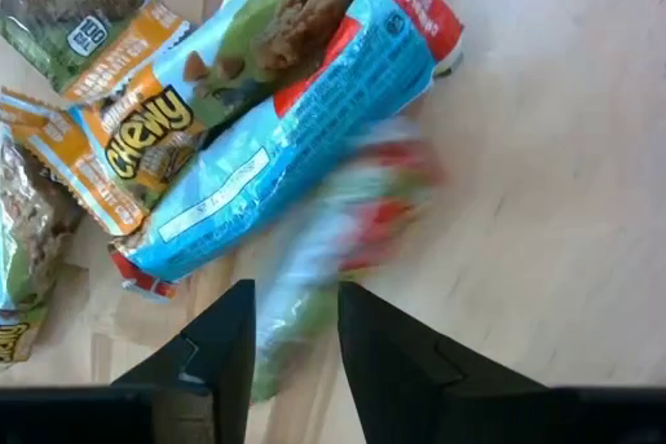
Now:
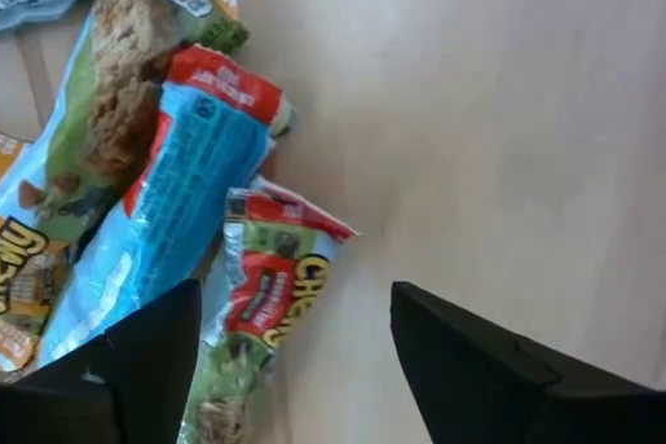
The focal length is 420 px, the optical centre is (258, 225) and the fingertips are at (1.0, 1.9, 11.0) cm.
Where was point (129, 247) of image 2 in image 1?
[269, 147]
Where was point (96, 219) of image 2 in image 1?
[236, 113]
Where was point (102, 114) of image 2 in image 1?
[292, 4]
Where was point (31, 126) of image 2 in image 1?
[194, 4]
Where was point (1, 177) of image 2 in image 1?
[158, 48]
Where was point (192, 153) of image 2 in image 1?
[365, 67]
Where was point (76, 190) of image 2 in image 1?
[237, 77]
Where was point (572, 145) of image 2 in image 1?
out of view
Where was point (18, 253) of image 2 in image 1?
[162, 124]
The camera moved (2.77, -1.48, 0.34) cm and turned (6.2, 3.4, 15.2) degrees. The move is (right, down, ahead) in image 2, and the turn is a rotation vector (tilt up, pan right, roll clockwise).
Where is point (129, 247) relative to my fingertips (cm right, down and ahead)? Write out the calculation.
Match in image 1: (269, 147)
Lens distortion: small
Corrected for the turn = (269, 147) rotated by (-6.2, -3.4, -15.2) degrees = (230, 196)
Parallax in x = 230 - 129 = 101 px
Pixels from centre = 230 - 258 = -28 px
Depth = (focal length * move right - pixels from centre * move ahead) / parallax = (420 * 2.77 - (-28) * 0.34) / 101 = (1163.4 - (-9.52)) / 101 = 1172.92 / 101 = 11.6 cm
Right of the camera = (x - centre x) * depth / focal length = (129 - 258) * 11.6 / 420 = -3.6 cm
Down from the camera = (y - centre y) * depth / focal length = (247 - 225) * 11.6 / 420 = 0.6 cm
Offset = (right, down, depth) - fingertips = (-3.6, 0.6, 11.6) - (1.0, 1.9, 11.0) = (-4.6, -1.3, 0.6) cm
If I closed now, would that point be between the fingertips? maybe
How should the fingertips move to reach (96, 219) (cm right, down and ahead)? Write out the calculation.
Match in image 1: (236, 113)
Lens distortion: small
Corrected for the turn = (236, 113) rotated by (-6.2, -3.4, -15.2) degrees = (190, 172)
Parallax in x = 190 - 96 = 94 px
Pixels from centre = 190 - 258 = -68 px
Depth = (focal length * move right - pixels from centre * move ahead) / parallax = (420 * 2.77 - (-68) * 0.34) / 94 = (1163.4 - (-23.12)) / 94 = 1186.52 / 94 = 12.6 cm
Right of the camera = (x - centre x) * depth / focal length = (96 - 258) * 12.6 / 420 = -4.9 cm
Down from the camera = (y - centre y) * depth / focal length = (219 - 225) * 12.6 / 420 = -0.2 cm
Offset = (right, down, depth) - fingertips = (-4.9, -0.2, 12.6) - (1.0, 1.9, 11.0) = (-5.9, -2.1, 1.6) cm
If I closed now, would that point be between the fingertips? no
